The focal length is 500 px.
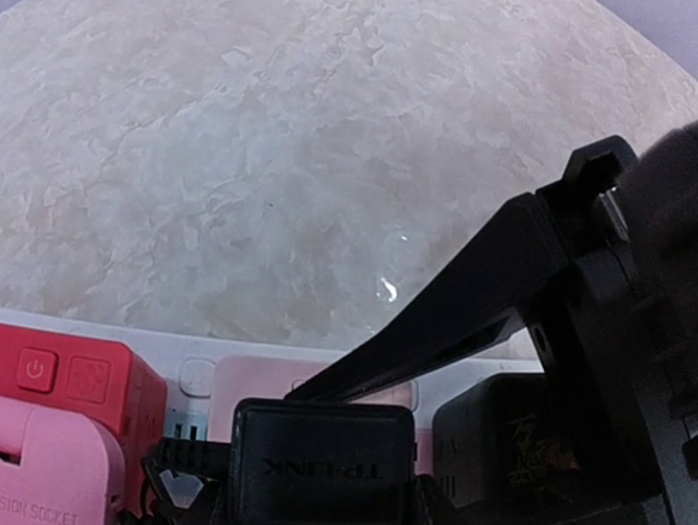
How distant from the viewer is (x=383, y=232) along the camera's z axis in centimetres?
27.6

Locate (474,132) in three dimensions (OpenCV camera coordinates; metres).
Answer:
(0.086, -0.088, 0.325)

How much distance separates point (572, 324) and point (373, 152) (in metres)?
0.22

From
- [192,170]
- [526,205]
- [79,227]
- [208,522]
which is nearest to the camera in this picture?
[208,522]

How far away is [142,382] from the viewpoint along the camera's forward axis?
0.14 meters

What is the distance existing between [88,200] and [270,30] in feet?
0.61

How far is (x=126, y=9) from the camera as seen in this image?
0.33 m

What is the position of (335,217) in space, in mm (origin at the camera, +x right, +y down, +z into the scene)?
(-7, -25, 275)

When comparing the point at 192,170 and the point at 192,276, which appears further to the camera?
the point at 192,170

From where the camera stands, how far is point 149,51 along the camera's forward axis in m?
0.31

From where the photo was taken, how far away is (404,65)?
0.34m

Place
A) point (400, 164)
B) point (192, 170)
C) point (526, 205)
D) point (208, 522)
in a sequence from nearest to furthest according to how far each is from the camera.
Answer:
point (208, 522)
point (526, 205)
point (192, 170)
point (400, 164)

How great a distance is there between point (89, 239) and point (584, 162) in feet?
0.78

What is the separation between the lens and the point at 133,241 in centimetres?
24.7

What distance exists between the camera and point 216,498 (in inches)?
3.26

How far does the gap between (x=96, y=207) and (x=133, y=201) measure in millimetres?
22

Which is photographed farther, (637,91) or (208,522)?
(637,91)

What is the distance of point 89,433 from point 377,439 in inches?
2.87

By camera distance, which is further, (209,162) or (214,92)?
(214,92)

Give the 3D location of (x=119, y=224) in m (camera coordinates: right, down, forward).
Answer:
(-0.124, -0.020, 0.250)

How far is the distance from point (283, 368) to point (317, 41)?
0.28 metres

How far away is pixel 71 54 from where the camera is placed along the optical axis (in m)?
0.30

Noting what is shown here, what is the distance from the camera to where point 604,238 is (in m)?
0.11
